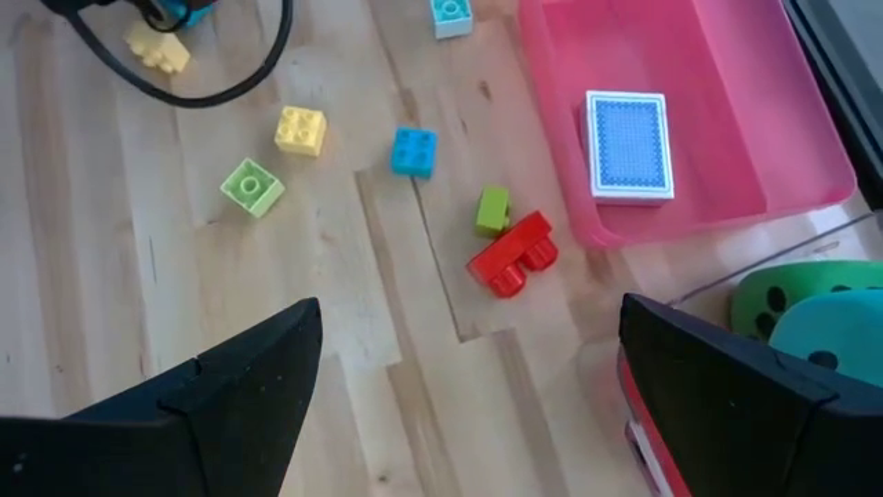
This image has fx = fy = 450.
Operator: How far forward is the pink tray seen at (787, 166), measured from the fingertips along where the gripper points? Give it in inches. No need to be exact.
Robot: approximately 10 inches
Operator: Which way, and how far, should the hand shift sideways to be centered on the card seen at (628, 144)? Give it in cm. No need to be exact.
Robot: right 14 centimetres
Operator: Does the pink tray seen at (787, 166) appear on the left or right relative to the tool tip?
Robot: right
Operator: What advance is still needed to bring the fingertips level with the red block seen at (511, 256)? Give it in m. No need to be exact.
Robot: approximately 0.20 metres
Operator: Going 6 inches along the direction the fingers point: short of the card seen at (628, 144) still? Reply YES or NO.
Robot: YES
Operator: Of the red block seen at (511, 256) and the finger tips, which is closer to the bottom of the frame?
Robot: the finger tips
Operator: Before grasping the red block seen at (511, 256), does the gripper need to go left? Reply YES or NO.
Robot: NO
